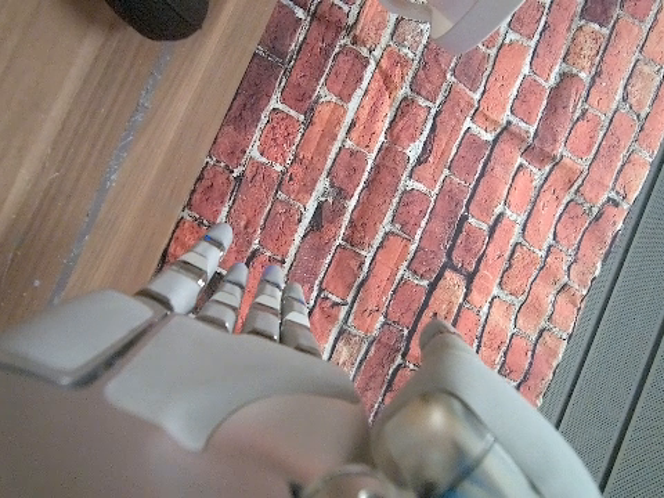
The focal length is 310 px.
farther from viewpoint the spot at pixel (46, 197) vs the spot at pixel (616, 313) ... spot at pixel (616, 313)
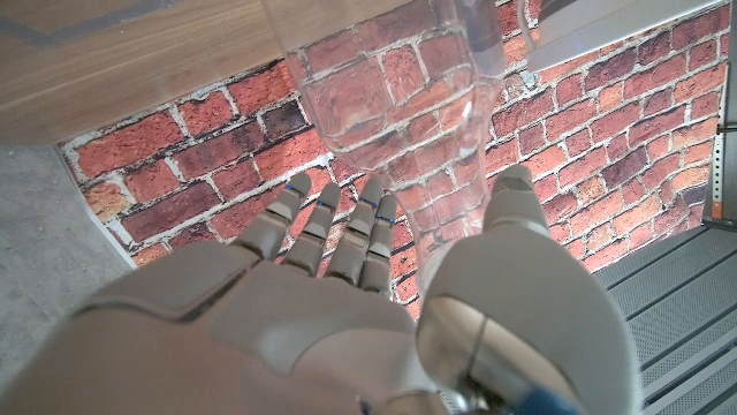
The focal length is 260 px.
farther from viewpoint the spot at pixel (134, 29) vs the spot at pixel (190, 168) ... spot at pixel (190, 168)
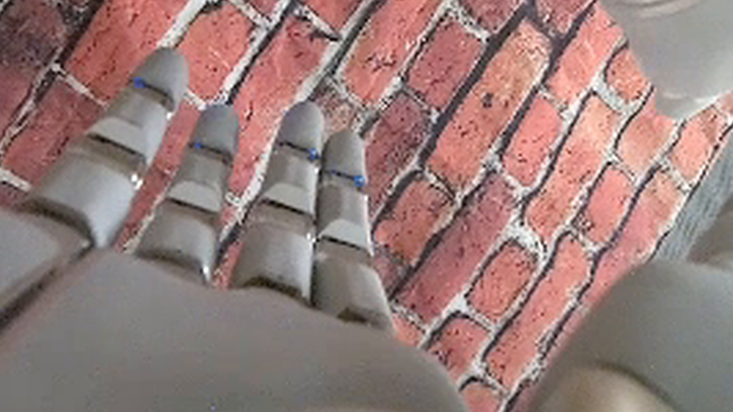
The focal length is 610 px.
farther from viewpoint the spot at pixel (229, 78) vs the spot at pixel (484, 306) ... spot at pixel (484, 306)
